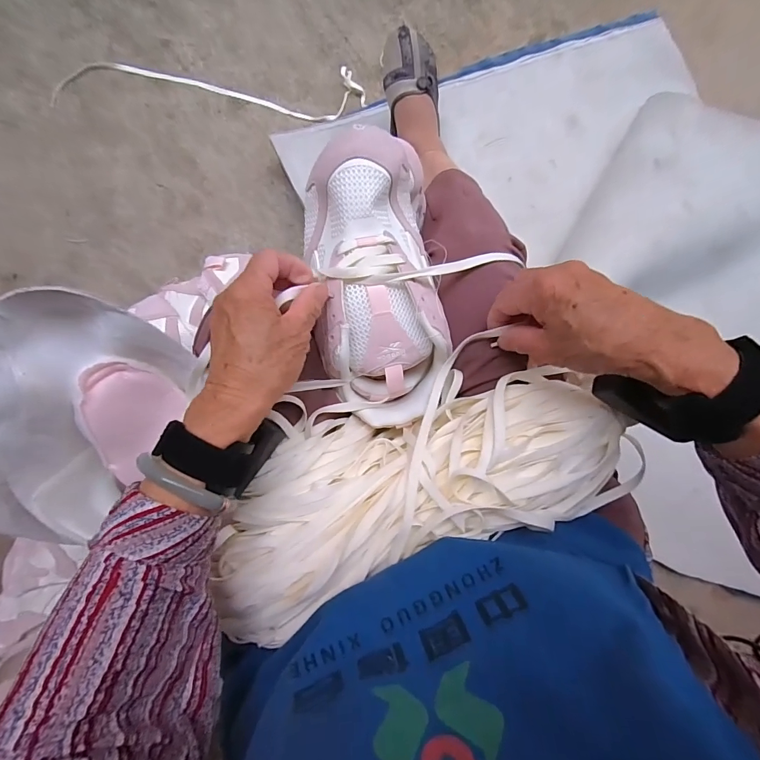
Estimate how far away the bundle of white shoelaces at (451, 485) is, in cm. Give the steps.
Edge pixels: (213, 597), (624, 422)
Physical size ≈ 36.3 cm
Apparent size = √((624 − 213)² + (597 − 422)²) = 447 px
Focal length ≈ 400 px
Distance from the camera = focal length × physical size / apparent size = 400 × 36.3 / 447 = 32.5 cm
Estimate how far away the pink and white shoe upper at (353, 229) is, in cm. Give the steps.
Edge pixels: (347, 129), (397, 426)
Physical size ≈ 26.9 cm
Apparent size = √((397 − 347)² + (426 − 129)²) = 301 px
Distance from the camera = focal length × physical size / apparent size = 400 × 26.9 / 301 = 35.7 cm
